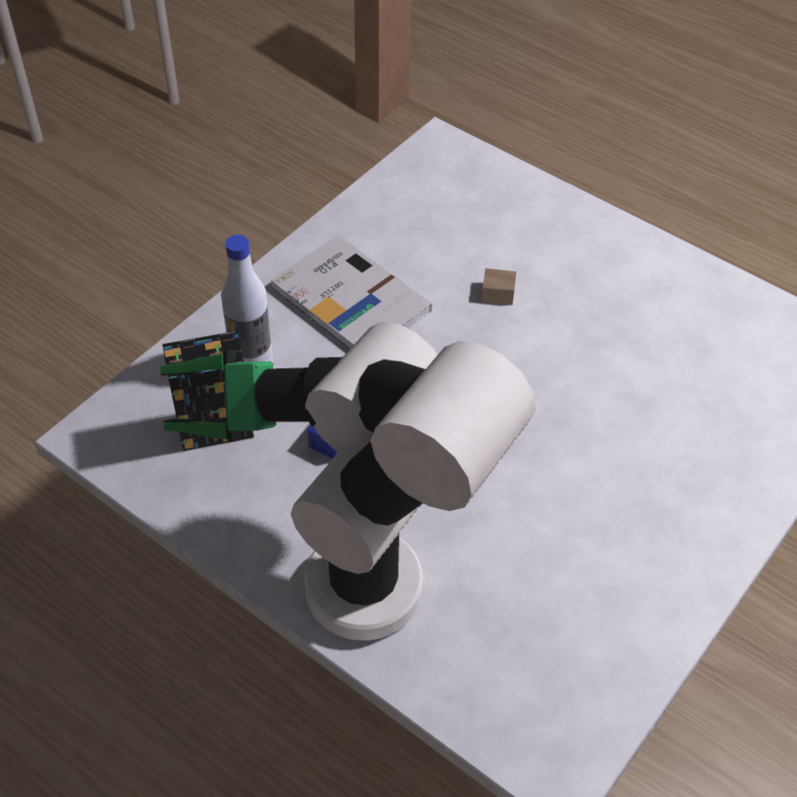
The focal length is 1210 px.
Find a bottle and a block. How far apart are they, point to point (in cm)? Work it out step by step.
Bottle: at (245, 303), depth ≈ 159.5 cm
Block: at (499, 286), depth ≈ 178.3 cm
Difference across the image ≈ 35.1 cm
Depth difference = 178.3 - 159.5 = 18.8 cm
Straight-line distance = √(difference across the image² + depth difference²) = √(35.1² + 18.8²) = 39.8 cm
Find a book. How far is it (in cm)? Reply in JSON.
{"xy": [348, 292], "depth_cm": 179.0}
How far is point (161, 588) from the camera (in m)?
2.354
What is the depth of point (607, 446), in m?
1.638
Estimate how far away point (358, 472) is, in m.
1.245
